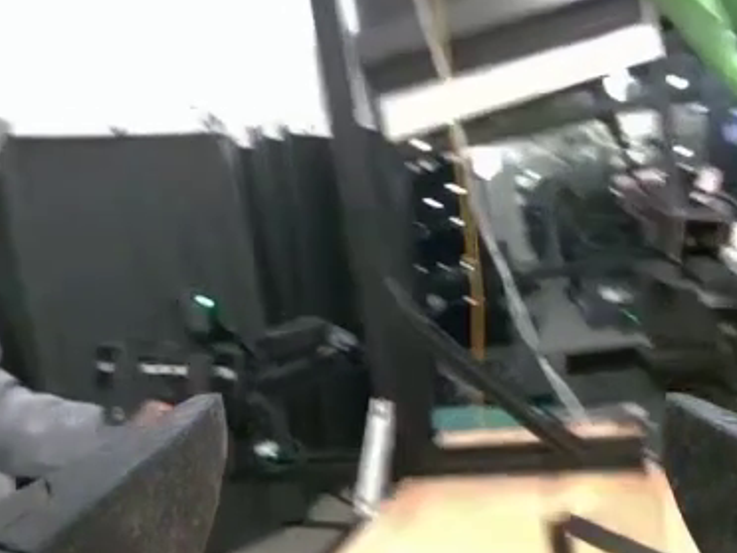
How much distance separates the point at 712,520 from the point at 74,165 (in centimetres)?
256.3

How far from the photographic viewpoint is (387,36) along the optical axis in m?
3.570

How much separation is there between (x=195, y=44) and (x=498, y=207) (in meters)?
1.828

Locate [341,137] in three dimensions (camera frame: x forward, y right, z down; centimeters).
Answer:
(81.2, -3.2, -17.2)

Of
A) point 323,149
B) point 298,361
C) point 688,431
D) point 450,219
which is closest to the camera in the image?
point 688,431

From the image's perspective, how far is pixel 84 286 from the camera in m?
2.333

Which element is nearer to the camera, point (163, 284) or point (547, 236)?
point (163, 284)

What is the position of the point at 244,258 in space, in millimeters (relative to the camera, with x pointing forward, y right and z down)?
(2770, -526, -73)

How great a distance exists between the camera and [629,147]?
3.531 metres

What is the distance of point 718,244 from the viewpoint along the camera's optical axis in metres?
0.577

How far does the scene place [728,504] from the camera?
84 millimetres

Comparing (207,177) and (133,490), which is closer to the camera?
(133,490)

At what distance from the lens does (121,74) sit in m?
3.094

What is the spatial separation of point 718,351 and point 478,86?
10.390 ft

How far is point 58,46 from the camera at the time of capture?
3.031 meters

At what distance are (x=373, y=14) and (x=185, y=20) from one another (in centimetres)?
100.0

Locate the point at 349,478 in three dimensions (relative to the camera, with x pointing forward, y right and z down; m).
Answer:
(0.871, -0.025, 0.279)

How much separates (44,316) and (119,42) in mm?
1499

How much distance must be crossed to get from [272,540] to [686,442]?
2816mm

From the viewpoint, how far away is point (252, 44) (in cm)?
341.5

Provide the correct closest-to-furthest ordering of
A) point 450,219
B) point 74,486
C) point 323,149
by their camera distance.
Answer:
point 74,486 → point 323,149 → point 450,219

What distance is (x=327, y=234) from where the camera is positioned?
301.4 centimetres

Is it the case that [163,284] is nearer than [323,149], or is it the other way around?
[163,284]
